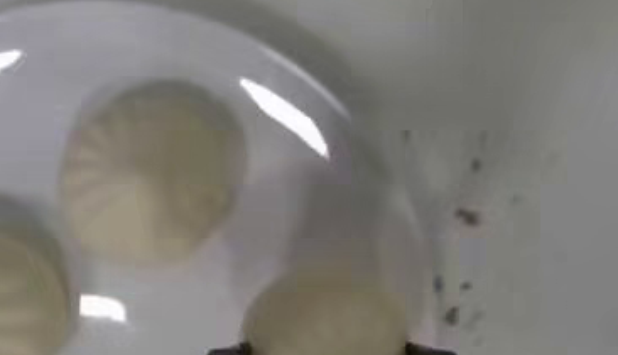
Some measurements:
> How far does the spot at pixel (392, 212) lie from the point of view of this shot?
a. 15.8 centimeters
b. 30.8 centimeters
b
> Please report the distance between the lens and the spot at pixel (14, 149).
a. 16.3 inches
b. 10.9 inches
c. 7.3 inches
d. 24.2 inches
b
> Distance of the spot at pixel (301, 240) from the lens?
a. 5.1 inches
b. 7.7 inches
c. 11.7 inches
c
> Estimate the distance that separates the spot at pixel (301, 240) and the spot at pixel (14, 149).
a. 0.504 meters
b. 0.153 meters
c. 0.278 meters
b
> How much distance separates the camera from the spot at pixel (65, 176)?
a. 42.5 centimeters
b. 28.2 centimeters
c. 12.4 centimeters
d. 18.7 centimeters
b
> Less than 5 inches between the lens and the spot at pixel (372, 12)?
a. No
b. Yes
a
